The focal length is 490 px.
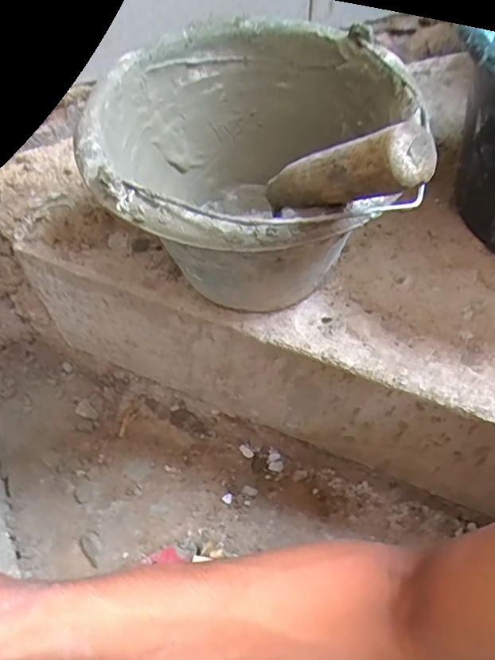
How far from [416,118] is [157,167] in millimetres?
232

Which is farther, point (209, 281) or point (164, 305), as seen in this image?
point (164, 305)

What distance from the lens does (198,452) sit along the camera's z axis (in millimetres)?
629

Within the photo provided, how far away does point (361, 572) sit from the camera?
1.019ft

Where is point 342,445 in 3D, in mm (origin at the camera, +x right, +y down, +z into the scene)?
(109, 132, 556)

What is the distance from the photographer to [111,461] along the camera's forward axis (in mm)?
621

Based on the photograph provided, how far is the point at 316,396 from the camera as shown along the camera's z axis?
489mm

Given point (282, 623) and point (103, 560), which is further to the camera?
point (103, 560)

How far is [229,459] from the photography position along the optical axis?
24.48 inches

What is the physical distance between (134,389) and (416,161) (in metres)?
0.515

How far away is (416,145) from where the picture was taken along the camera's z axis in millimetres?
239

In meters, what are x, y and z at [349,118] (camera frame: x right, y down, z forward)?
(0.091, -0.189, 0.436)

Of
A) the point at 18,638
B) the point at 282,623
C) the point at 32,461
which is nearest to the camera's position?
the point at 18,638

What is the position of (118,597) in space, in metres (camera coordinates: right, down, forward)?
(-0.073, 0.152, 0.277)

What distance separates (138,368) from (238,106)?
341mm

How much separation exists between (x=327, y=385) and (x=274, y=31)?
322mm

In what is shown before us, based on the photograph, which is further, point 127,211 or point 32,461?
point 32,461

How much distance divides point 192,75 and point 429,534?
0.552 m

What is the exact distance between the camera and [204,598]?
289 millimetres

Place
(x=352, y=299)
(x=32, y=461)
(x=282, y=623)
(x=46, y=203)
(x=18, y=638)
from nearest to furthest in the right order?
1. (x=18, y=638)
2. (x=282, y=623)
3. (x=352, y=299)
4. (x=46, y=203)
5. (x=32, y=461)

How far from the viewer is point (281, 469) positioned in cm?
61.0

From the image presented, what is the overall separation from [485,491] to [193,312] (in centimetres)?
35.0

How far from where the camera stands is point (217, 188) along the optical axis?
0.527m
